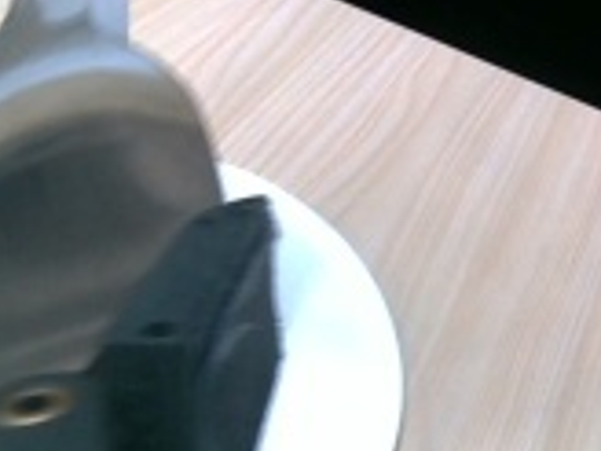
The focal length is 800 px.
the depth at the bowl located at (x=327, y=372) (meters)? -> Approximately 0.277 meters
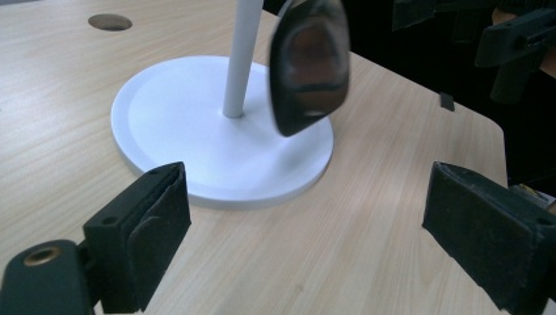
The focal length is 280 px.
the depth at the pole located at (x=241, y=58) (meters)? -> Approximately 0.228 meters
